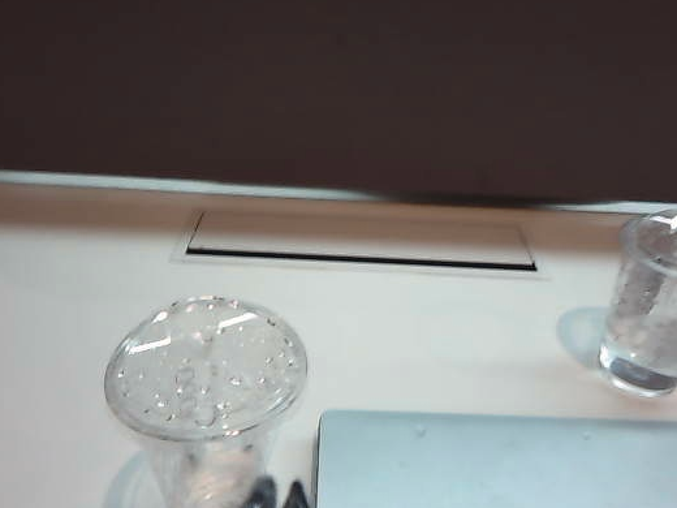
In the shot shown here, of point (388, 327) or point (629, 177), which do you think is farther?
point (629, 177)

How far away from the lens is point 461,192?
739mm

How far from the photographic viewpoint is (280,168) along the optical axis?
727 mm

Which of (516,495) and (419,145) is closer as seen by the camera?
(516,495)

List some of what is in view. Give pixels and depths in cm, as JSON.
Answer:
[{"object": "silver Dell laptop", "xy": [522, 499], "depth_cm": 37.0}, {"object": "coffee cup", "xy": [206, 400], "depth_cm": 25.9}]

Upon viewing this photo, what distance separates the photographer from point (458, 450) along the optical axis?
40.0 cm

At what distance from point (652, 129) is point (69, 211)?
680mm

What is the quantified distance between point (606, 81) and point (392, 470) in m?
0.50

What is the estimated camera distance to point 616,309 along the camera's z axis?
1.548 ft

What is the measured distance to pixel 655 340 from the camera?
0.45 metres

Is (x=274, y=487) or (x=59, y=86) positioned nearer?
(x=274, y=487)

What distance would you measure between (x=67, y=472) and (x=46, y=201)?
0.42 metres

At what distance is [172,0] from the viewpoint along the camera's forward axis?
61.5 centimetres

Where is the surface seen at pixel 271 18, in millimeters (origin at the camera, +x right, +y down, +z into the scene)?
(-70, -245, 623)

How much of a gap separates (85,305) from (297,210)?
0.900 feet

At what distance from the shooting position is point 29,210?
695 millimetres

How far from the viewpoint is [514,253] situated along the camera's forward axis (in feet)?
2.18

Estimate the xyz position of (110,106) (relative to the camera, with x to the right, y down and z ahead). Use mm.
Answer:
(-263, -170, 686)
